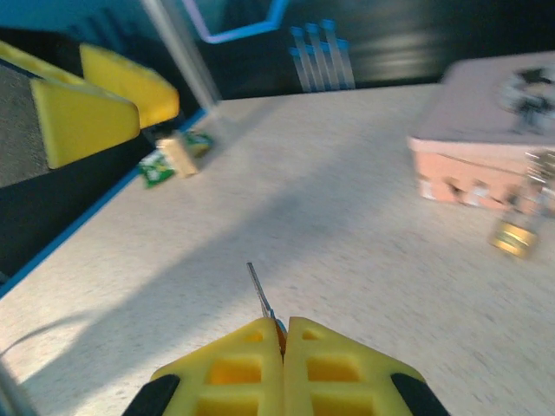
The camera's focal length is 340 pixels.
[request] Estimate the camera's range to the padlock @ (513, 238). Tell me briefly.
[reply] 0.308 m from the camera.
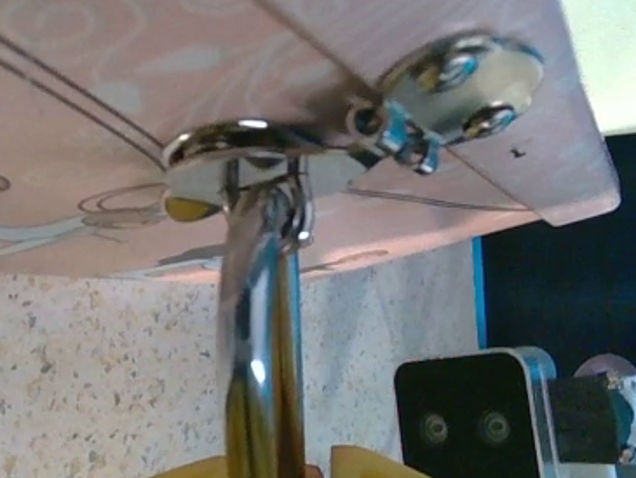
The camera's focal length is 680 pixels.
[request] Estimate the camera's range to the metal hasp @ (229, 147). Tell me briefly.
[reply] 0.062 m from the camera.
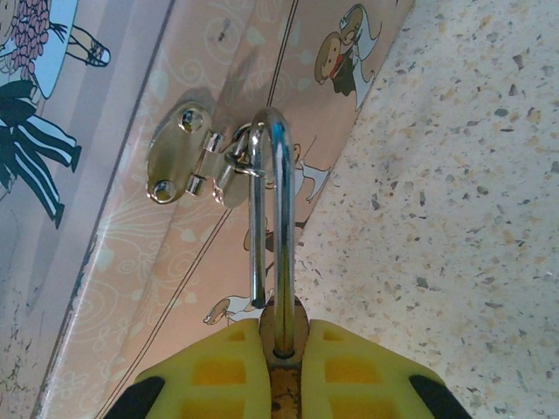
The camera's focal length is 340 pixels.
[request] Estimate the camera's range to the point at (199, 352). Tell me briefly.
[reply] 0.074 m from the camera.
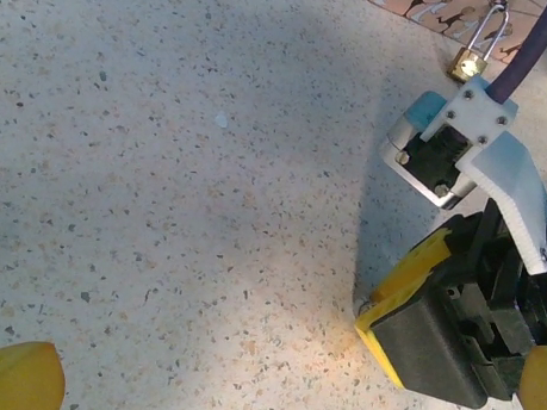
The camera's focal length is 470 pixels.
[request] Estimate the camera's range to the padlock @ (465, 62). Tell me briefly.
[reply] 0.407 m from the camera.
